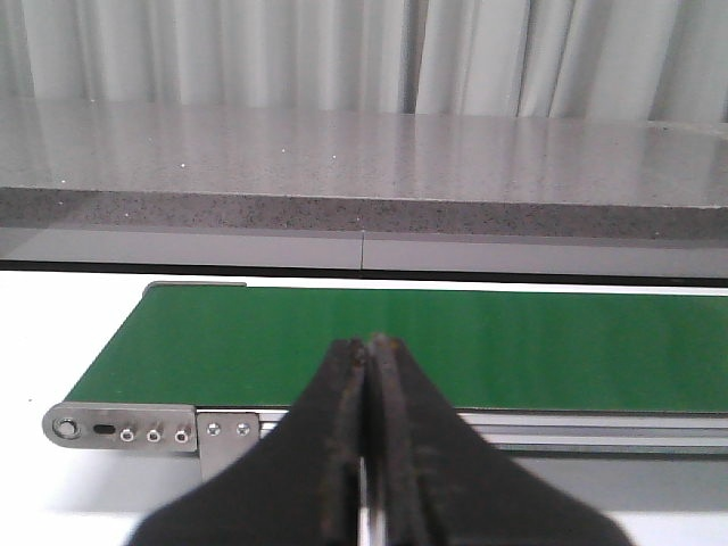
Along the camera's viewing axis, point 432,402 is 9 centimeters out.
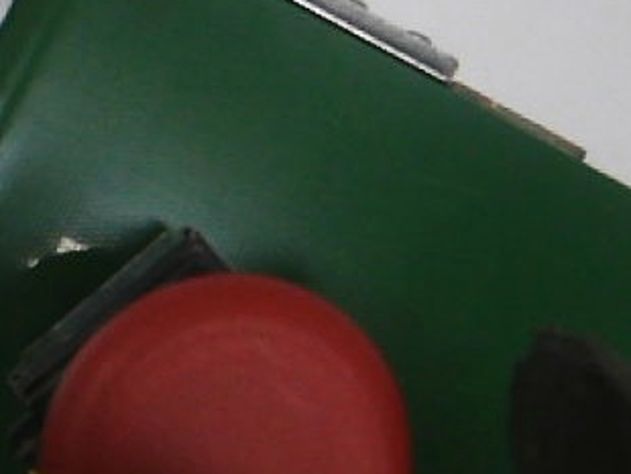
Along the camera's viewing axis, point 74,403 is 12 centimeters out.
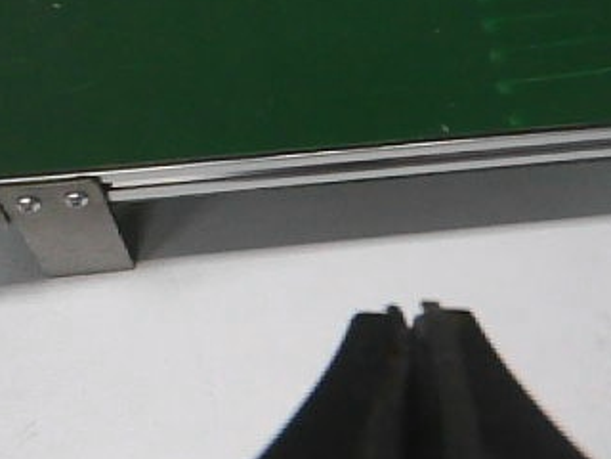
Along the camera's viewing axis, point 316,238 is 39 centimeters out.
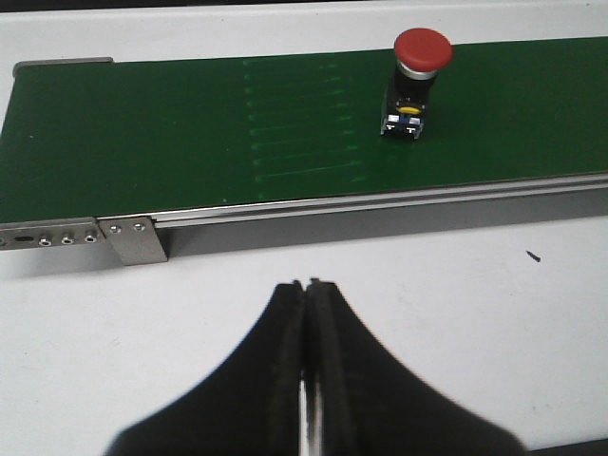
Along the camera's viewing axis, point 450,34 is 53 centimeters out.
